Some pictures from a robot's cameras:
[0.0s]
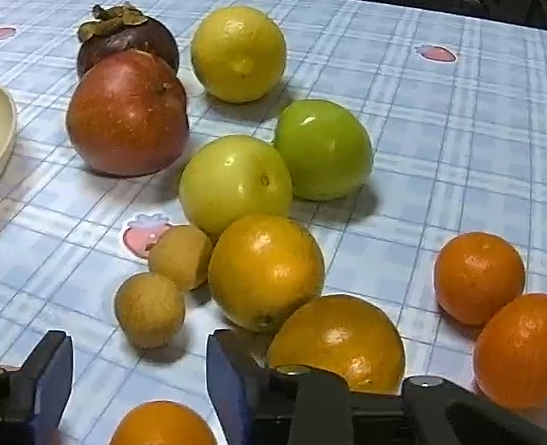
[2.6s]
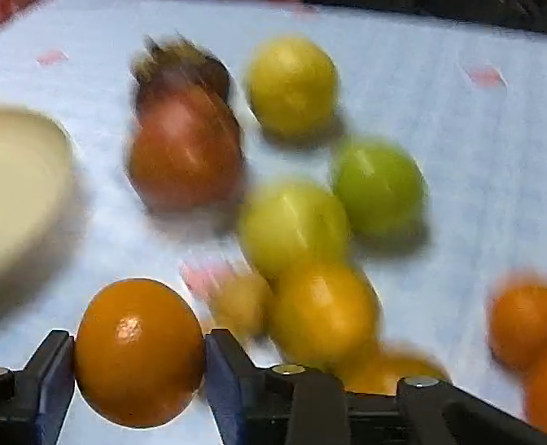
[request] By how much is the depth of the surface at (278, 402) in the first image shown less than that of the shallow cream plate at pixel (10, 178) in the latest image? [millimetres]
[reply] 249 millimeters
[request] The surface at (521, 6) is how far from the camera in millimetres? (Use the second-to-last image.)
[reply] Approx. 971 millimeters
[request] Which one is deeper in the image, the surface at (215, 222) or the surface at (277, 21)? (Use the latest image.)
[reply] The surface at (277, 21)
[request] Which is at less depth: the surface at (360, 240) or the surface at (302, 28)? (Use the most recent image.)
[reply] The surface at (360, 240)
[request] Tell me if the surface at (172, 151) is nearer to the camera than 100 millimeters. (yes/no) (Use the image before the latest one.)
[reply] No
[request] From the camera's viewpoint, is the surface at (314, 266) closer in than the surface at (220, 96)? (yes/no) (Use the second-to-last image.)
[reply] Yes
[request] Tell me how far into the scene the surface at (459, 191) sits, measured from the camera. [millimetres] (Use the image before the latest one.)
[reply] Approx. 301 millimeters
